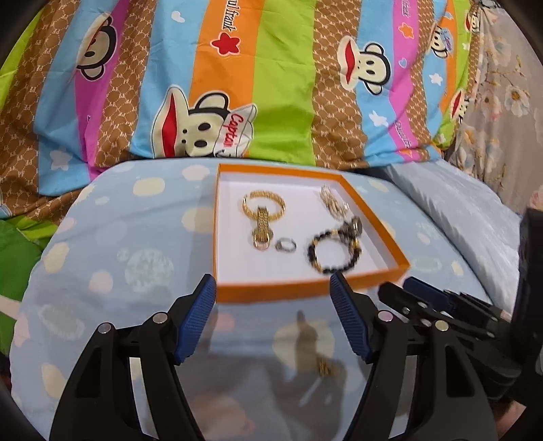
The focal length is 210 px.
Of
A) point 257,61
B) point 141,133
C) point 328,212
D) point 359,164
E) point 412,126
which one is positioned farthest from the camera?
point 412,126

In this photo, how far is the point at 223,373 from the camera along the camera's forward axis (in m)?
0.120

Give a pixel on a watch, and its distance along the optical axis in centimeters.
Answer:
(353, 225), 25.9 centimeters

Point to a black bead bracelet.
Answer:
(334, 253)

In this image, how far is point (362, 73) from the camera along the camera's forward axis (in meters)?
0.447

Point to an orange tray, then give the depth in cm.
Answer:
(299,291), 17.0 cm

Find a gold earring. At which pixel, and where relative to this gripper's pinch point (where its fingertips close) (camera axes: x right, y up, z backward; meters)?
(325,366), offset (0.044, -0.082, -0.003)

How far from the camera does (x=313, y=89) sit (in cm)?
41.9

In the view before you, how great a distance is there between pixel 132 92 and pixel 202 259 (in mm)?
429

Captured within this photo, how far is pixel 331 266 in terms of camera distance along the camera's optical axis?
22.0 cm

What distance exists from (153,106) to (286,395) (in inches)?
19.09

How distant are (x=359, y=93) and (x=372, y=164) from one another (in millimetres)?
214

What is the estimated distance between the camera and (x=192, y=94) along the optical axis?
1.092 ft

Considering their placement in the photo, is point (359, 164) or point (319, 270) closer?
point (319, 270)

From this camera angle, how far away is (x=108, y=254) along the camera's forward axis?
171 mm

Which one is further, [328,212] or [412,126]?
[412,126]

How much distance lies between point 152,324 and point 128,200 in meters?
0.241

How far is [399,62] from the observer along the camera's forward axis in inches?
17.14

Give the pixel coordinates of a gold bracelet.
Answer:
(263,210)

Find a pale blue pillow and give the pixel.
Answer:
[468, 217]

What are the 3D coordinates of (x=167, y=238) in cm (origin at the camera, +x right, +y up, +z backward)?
(-11.3, -2.0, -20.7)

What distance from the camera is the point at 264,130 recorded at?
42.1 cm

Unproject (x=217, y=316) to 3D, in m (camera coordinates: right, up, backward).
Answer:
(-0.044, -0.079, -0.156)
